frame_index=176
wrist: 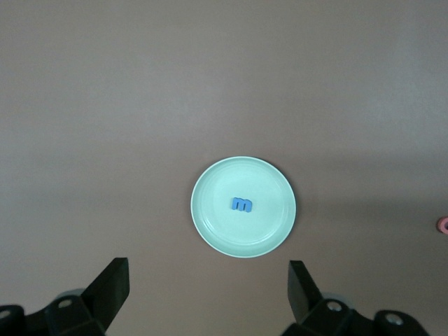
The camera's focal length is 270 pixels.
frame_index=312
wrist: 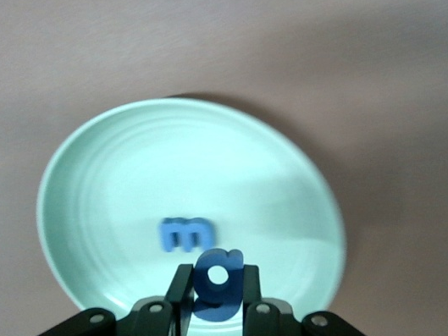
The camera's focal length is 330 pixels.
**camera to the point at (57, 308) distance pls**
290 mm

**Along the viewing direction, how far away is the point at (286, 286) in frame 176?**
556 mm

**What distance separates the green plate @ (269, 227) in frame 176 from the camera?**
533 mm

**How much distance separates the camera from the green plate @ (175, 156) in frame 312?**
214 mm

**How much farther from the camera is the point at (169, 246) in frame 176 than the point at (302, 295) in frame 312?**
353 mm

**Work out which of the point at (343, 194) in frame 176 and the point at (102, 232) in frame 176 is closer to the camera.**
The point at (343, 194) in frame 176

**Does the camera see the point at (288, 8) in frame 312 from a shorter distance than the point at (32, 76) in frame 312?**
Yep

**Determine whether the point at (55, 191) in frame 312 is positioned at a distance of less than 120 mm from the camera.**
Nope

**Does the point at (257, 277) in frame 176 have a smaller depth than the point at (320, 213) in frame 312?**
Nope

